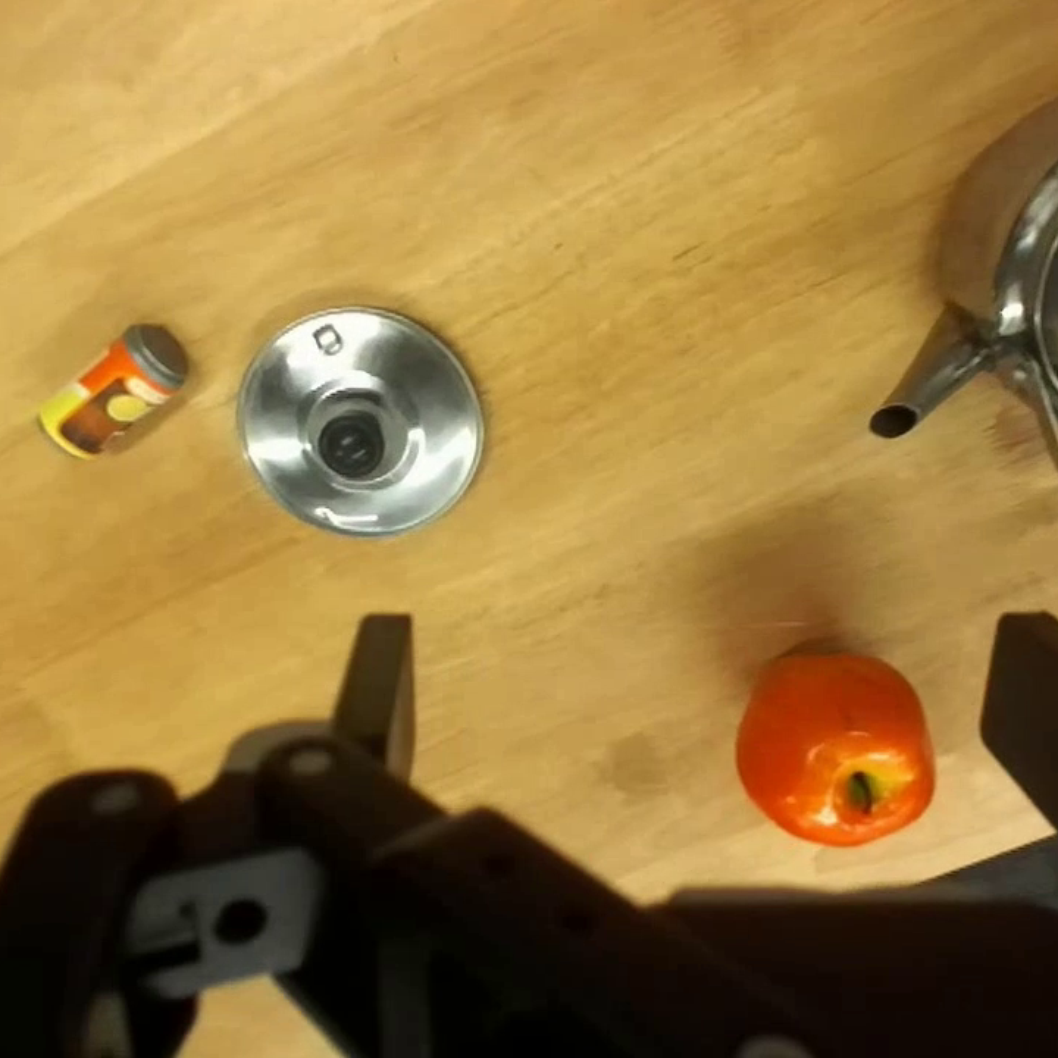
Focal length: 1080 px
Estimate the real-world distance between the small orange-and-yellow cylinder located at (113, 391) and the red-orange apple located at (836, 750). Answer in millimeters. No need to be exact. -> 298
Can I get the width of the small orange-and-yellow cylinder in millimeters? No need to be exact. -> 26
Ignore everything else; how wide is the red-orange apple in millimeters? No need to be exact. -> 74
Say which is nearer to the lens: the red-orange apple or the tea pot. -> tea pot
